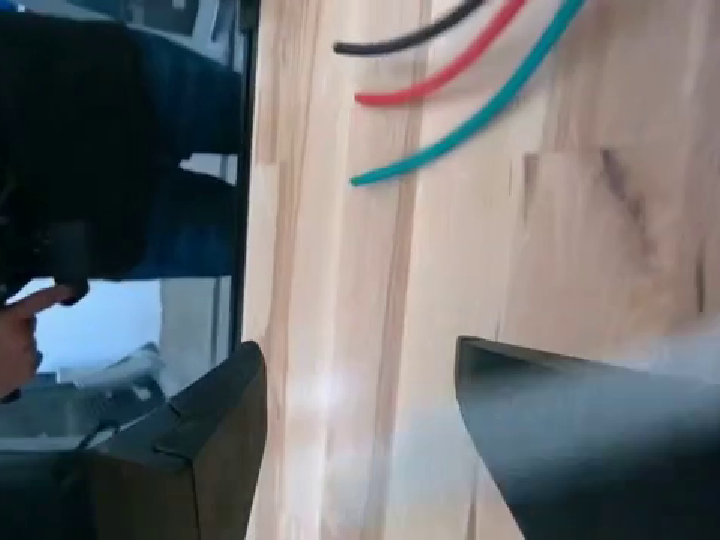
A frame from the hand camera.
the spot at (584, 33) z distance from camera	5.5 in.
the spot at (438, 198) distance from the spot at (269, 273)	5.0 in.
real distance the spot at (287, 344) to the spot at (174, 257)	18.7 in.
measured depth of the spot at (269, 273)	10.8 in.
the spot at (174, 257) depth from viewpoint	26.4 in.
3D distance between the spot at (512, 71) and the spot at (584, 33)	0.9 in.
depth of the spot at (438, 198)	7.1 in.
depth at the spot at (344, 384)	8.8 in.
